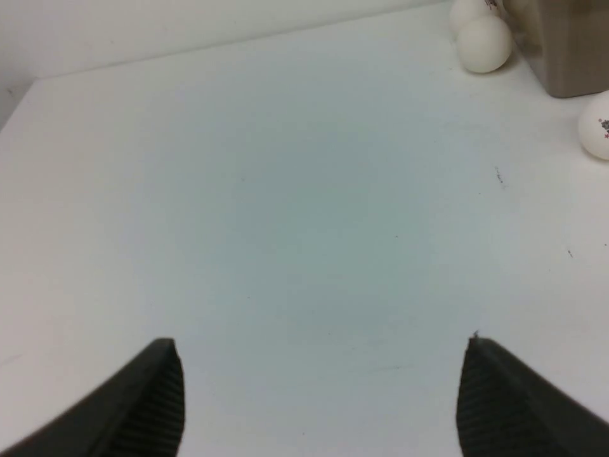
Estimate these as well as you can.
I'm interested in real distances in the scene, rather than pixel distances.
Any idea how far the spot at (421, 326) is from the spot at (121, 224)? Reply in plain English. roughly 208 millimetres
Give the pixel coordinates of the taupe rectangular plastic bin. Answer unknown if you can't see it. (605, 56)
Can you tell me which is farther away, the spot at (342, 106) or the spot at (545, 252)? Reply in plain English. Probably the spot at (342, 106).
